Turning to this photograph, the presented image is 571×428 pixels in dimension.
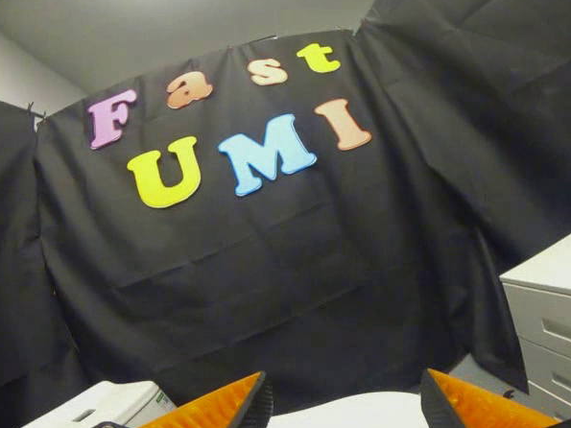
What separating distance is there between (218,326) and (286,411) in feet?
1.41

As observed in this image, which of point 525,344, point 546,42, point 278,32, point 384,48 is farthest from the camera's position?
point 278,32

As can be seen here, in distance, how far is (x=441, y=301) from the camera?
3.470ft

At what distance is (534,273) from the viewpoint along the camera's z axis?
0.32 m

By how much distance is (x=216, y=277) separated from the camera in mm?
1089

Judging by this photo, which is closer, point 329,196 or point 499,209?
point 499,209

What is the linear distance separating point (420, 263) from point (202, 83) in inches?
54.40

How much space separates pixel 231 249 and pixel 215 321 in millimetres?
296

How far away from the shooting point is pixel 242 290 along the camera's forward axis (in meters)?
1.07

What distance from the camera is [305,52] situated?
1.51m

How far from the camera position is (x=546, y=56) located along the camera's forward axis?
60.1 centimetres

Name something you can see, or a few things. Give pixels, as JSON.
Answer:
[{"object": "white tank", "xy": [86, 416]}]

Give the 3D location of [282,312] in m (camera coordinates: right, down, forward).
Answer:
(-0.019, 0.390, 1.051)

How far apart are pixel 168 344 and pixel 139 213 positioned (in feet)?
1.87

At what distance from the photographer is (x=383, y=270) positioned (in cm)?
111.0

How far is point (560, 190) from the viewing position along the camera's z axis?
0.68 m

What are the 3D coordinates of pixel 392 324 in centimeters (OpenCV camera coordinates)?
(38.0, 46.5, 103.5)

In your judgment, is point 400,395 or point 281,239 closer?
point 400,395
